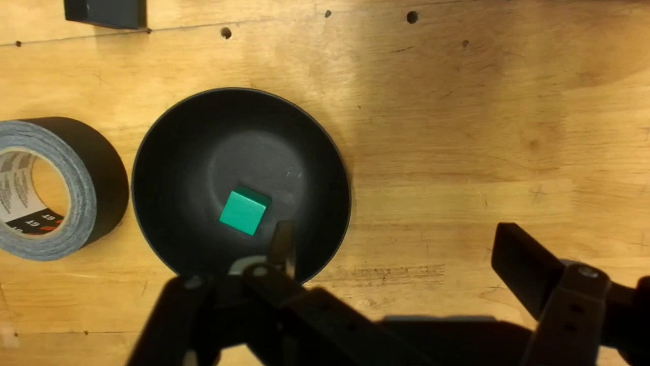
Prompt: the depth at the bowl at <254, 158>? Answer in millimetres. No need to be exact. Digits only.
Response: 345

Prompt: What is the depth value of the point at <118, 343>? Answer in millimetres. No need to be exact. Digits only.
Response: 413

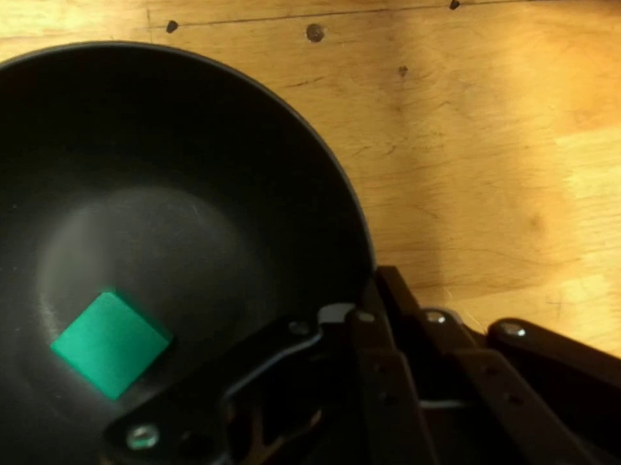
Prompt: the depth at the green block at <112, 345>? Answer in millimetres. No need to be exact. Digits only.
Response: 198

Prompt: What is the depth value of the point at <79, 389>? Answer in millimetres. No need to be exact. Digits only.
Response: 198

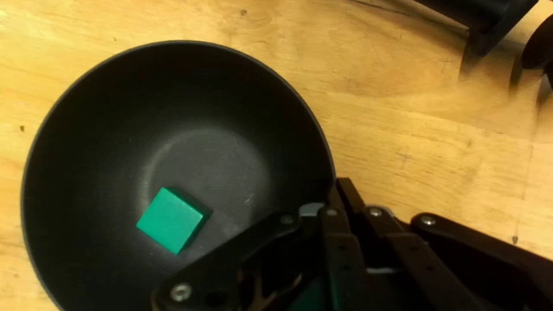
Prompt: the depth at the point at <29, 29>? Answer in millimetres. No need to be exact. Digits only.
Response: 245

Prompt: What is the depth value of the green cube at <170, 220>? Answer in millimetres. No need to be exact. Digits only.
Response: 206

